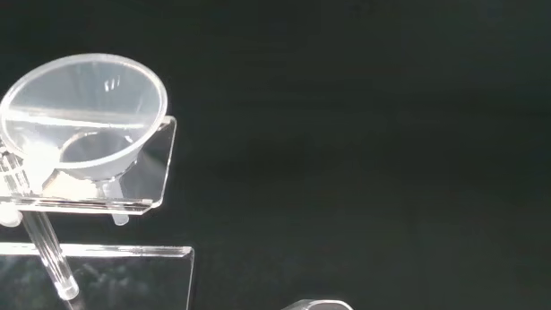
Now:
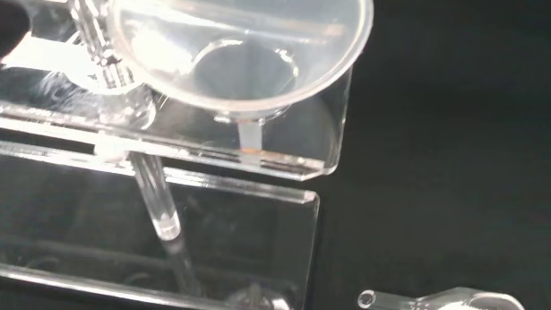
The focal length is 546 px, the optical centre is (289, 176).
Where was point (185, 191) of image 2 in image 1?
[81, 261]
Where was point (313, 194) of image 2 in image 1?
[189, 249]
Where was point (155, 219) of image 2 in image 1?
[55, 282]
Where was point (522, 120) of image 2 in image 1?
[349, 173]
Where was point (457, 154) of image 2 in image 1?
[301, 204]
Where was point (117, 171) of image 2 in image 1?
[24, 252]
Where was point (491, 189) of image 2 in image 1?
[328, 226]
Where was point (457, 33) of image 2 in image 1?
[296, 115]
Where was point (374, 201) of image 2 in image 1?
[238, 247]
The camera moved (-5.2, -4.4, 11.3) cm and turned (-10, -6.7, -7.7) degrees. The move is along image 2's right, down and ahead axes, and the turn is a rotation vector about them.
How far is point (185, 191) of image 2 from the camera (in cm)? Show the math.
In image 1: (81, 261)
Lens distortion: small
Corrected for the turn = (81, 261) rotated by (10, 6.7, 7.7) degrees = (150, 141)
Parallax in y = 141 - 191 = -50 px
Pixels from centre = 141 - 176 = -35 px
Depth = (focal length * move down - pixels from centre * move ahead) / parallax = (546 * (-4.4) - (-35) * 11.3) / (-50) = (-2402.4 - (-395.5)) / (-50) = -2006.9 / (-50) = 40.1 cm
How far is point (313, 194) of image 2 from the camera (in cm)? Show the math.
In image 1: (189, 249)
Lens distortion: small
Corrected for the turn = (189, 249) rotated by (10, 6.7, 7.7) degrees = (252, 144)
Parallax in x = 252 - 313 = -61 px
Pixels from centre = 252 - 289 = -37 px
Depth = (focal length * move right - pixels from centre * move ahead) / parallax = (546 * (-5.2) - (-37) * 11.3) / (-61) = (-2839.2 - (-418.1)) / (-61) = -2421.1 / (-61) = 39.7 cm
